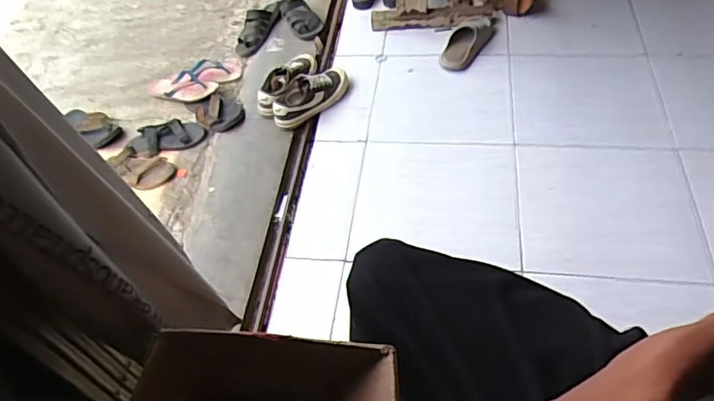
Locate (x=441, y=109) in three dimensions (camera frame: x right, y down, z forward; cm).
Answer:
(23.7, -25.5, 151.2)

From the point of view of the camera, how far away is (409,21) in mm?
1713

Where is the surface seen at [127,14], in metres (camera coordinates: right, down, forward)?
(-0.826, -0.670, 1.942)

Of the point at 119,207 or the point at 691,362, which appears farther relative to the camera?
the point at 119,207

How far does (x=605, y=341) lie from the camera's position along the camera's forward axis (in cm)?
53.8

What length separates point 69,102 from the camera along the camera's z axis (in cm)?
167.8

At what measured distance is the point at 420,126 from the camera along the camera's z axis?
4.880ft

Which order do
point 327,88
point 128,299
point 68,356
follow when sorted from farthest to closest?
point 327,88 → point 68,356 → point 128,299

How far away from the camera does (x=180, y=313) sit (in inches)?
18.79

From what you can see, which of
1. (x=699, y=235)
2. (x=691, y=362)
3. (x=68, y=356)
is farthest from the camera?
(x=699, y=235)

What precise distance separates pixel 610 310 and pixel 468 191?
404mm

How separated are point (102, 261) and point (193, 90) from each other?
130.8 cm

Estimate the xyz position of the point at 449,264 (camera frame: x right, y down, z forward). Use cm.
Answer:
(10.6, 7.4, 62.2)

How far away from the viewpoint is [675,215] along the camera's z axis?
3.989 ft

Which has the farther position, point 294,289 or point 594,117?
point 594,117

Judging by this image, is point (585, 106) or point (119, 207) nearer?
point (119, 207)

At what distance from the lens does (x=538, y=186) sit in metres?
1.330

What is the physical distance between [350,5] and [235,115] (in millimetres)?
565

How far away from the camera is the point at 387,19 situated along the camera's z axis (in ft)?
5.569

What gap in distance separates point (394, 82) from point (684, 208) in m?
0.825

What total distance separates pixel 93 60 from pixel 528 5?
4.747ft

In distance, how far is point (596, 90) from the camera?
1.527 m

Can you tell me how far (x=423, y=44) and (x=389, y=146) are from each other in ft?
1.446
